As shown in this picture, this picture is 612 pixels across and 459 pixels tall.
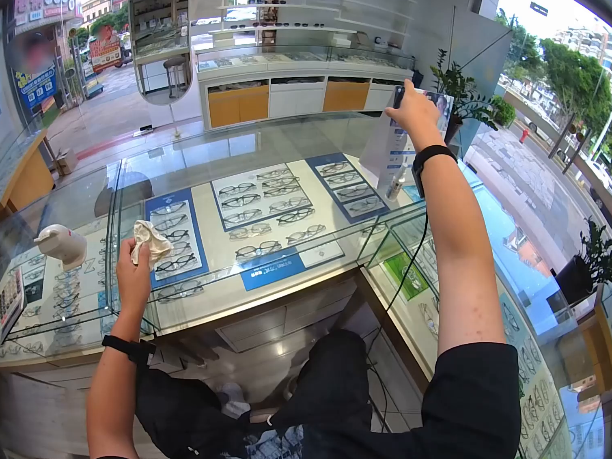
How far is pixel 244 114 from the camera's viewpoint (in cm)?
218.6

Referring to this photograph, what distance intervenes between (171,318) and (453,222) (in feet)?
2.237

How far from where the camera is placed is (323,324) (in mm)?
1275

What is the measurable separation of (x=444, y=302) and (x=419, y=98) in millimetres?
377

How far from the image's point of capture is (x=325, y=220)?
83.6 cm

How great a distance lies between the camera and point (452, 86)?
181.1 centimetres

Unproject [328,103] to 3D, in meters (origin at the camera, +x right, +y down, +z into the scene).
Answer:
(0.251, -1.401, 2.505)

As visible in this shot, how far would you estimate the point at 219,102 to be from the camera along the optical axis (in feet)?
6.432

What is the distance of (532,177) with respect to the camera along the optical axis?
12.239ft

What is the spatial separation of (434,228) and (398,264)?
46.5 cm

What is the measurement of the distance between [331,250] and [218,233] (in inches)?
14.29

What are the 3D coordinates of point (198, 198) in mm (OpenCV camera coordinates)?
(-390, -115, 844)

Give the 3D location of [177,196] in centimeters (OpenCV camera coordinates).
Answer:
(-47.9, -12.2, 83.7)

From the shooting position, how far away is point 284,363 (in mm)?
1117

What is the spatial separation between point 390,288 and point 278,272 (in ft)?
1.106

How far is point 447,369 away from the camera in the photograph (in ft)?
0.676

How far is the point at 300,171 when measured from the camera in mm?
978
